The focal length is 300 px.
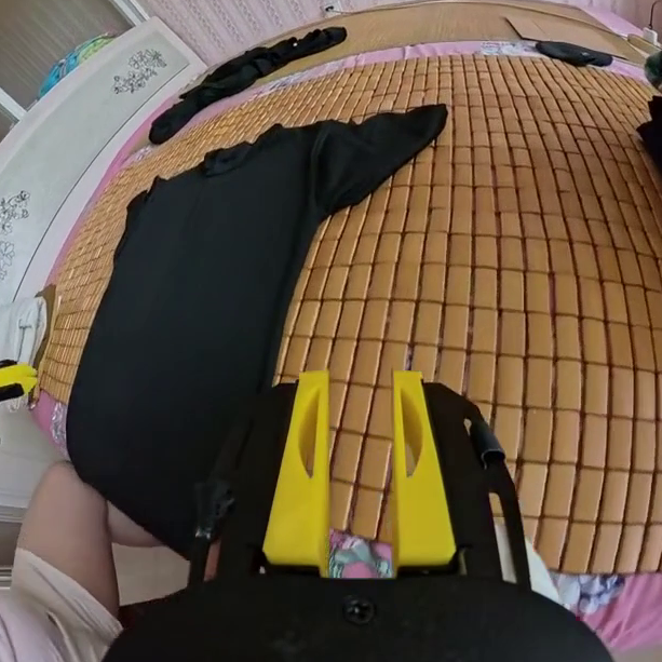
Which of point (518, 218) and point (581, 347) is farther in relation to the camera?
point (518, 218)

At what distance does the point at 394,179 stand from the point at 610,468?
361 mm

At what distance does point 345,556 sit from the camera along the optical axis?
19.8 cm

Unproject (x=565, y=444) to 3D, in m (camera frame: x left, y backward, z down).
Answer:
(-0.169, -0.167, 0.077)

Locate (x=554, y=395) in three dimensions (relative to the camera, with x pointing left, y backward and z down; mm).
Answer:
(-167, -185, 44)

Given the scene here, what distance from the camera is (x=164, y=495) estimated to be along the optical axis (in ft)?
0.95

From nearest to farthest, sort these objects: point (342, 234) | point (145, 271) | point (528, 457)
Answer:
1. point (528, 457)
2. point (342, 234)
3. point (145, 271)

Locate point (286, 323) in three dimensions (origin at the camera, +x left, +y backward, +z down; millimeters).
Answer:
(45, -308, -8)

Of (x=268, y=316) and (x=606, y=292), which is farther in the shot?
(x=268, y=316)

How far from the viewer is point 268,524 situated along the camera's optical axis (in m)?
0.06

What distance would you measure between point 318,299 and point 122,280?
1.380 ft

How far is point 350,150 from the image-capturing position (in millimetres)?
373

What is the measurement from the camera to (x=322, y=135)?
1.322 ft

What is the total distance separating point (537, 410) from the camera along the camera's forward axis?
186 millimetres

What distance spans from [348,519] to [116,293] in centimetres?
54.3

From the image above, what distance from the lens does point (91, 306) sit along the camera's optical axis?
1.796 feet

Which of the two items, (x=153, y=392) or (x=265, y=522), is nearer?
(x=265, y=522)

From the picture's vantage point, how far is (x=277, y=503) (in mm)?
65

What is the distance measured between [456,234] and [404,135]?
18.8cm

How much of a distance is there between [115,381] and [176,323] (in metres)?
0.15

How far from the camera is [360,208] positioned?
0.34 meters

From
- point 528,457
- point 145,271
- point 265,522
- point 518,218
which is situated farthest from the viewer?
point 145,271

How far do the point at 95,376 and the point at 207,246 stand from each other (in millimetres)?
289
